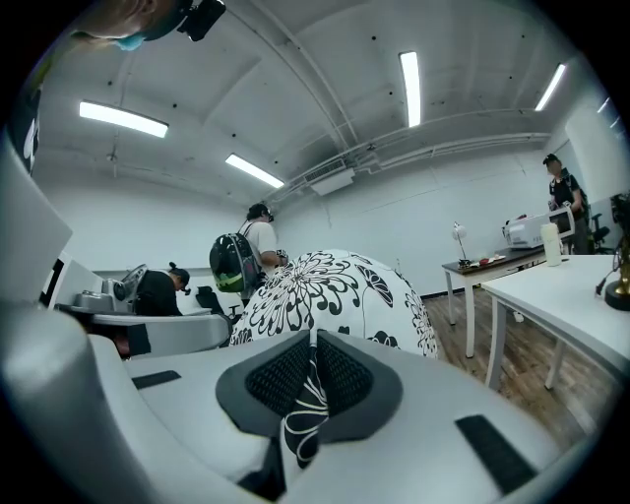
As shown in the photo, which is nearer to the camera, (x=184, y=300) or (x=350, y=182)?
(x=184, y=300)

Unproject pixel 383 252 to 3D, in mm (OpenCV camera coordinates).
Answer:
(1464, -13, 3032)

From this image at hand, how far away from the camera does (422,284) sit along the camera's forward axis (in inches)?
103.41

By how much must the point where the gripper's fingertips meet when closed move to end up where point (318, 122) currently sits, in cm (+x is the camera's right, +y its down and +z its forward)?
(5.7, -233.4, 198.5)

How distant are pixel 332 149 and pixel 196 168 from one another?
277.8cm

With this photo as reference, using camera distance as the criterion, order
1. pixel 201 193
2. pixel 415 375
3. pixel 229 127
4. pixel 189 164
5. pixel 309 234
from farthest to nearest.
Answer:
1. pixel 309 234
2. pixel 201 193
3. pixel 189 164
4. pixel 229 127
5. pixel 415 375

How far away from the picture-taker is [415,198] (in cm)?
268.2

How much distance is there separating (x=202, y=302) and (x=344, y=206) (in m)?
3.549

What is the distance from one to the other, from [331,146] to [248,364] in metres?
3.501

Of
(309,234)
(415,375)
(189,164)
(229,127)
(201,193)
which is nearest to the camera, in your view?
(415,375)

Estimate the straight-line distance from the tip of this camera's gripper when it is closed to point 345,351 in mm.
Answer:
35

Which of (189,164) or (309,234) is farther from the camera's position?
(309,234)

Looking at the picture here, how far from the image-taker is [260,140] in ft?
7.086

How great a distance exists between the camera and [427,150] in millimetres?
2030

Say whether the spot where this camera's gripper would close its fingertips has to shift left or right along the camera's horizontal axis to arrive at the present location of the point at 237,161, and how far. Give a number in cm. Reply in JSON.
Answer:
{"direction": "left", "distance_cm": 116.1}

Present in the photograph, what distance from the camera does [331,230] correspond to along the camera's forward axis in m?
3.595

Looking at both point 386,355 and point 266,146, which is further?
point 266,146

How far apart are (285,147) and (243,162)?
1.010 metres

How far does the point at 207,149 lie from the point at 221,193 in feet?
3.322

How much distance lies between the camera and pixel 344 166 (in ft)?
8.677

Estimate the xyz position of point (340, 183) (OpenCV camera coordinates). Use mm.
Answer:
(554, -1573, 3143)

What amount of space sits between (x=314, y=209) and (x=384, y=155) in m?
2.154

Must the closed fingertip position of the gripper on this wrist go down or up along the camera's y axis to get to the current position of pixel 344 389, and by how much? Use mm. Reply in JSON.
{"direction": "down", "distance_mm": 48}

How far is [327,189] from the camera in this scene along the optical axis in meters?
3.292

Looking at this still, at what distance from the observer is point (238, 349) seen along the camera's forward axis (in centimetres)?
8.9

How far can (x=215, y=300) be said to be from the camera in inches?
94.20

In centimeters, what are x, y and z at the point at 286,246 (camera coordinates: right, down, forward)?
(-82.8, -18.8, 423.0)
